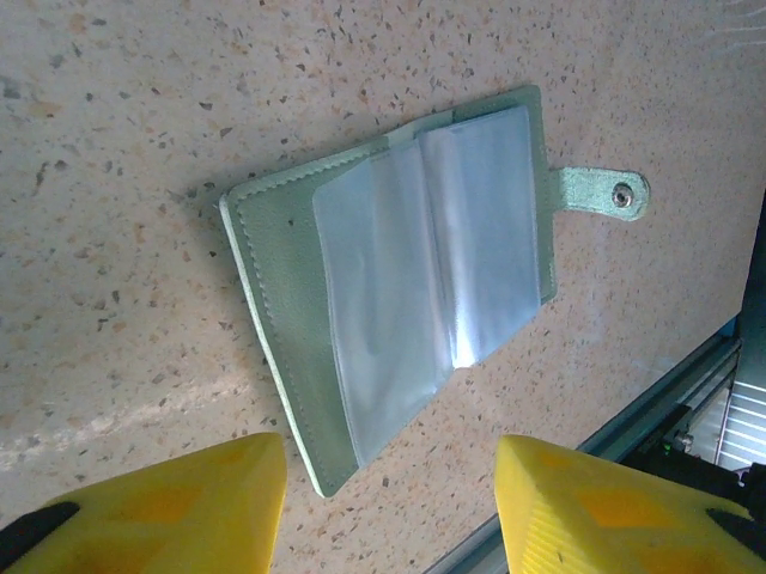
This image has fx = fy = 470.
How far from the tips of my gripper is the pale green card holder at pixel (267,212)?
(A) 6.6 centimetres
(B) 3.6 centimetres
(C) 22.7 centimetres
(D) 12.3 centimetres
A
